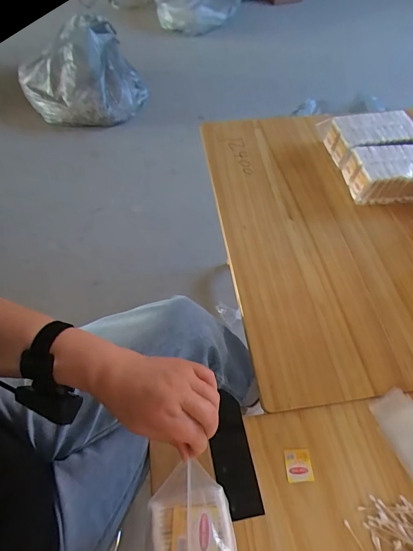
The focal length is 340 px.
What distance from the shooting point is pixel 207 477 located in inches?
13.57

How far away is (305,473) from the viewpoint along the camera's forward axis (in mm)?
512

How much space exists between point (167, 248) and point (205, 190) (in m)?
0.313

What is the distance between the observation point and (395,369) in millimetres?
619

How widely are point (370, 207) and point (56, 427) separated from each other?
2.534ft

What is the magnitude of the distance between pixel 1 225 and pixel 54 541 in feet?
4.356

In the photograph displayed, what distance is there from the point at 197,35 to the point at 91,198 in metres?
1.111

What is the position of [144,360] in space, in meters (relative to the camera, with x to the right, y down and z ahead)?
(-0.065, 0.089, 0.355)

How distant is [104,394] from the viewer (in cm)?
33.9

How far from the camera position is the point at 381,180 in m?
0.745

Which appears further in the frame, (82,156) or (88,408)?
(82,156)

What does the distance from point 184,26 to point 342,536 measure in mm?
2044

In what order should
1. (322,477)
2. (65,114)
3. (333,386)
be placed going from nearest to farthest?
(322,477) < (333,386) < (65,114)

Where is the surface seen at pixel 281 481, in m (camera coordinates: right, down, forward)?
(0.112, 0.308, 0.510)

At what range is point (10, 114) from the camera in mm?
1462

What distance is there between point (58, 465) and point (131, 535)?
57.0 cm

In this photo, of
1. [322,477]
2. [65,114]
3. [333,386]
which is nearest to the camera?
[322,477]

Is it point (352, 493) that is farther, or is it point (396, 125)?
point (396, 125)

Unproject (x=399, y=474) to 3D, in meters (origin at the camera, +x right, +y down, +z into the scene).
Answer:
(0.290, 0.298, 0.511)

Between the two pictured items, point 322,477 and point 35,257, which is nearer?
point 322,477

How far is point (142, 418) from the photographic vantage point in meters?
0.322

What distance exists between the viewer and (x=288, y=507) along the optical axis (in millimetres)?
495

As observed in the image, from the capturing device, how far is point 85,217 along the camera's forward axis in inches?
57.50
